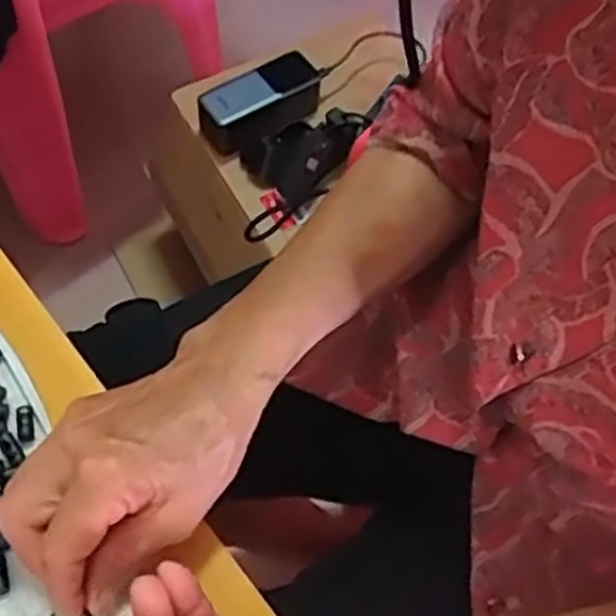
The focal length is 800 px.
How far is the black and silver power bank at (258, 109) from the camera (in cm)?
87.9
